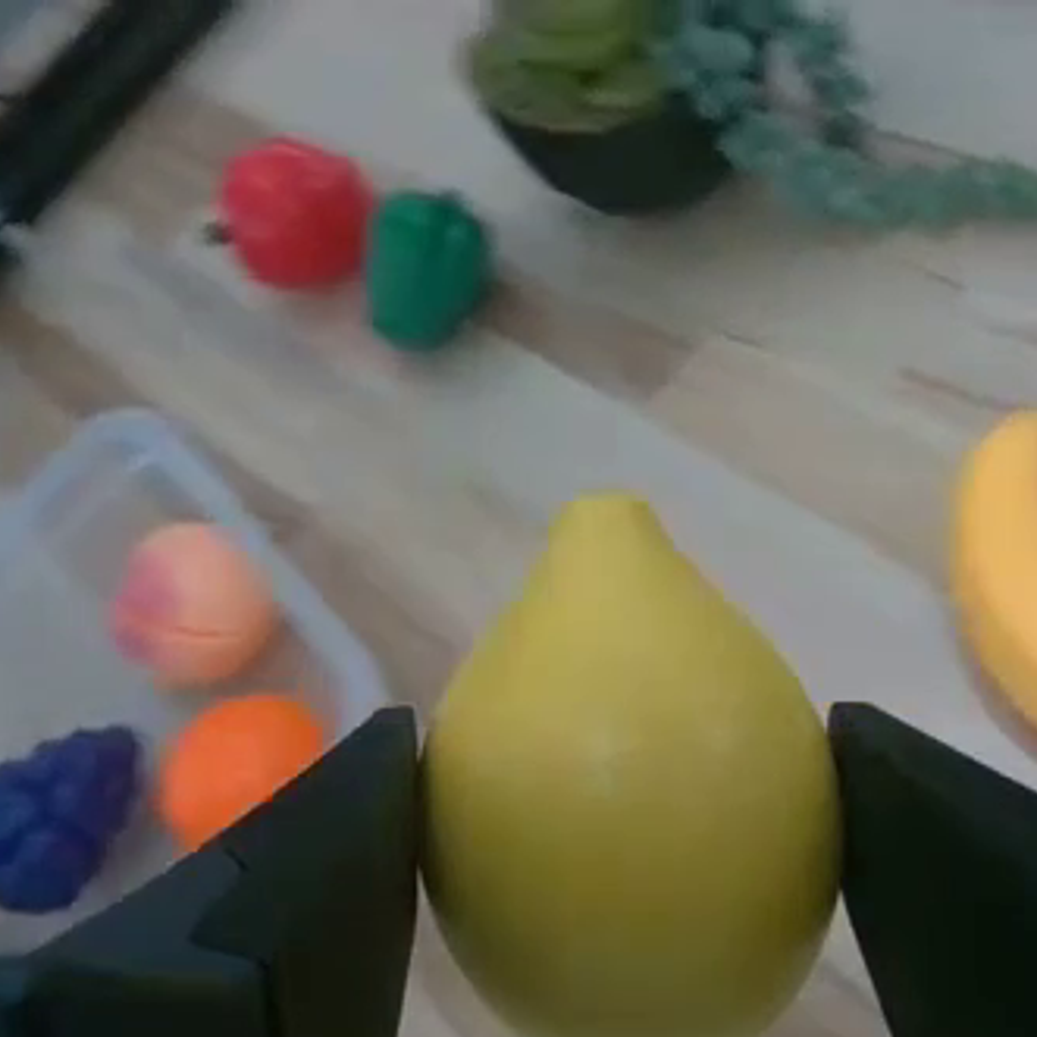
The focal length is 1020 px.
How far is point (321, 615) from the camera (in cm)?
26.2
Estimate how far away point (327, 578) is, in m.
0.35
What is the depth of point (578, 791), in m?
0.09
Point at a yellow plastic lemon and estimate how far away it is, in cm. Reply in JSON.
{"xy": [631, 772], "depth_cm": 8.8}
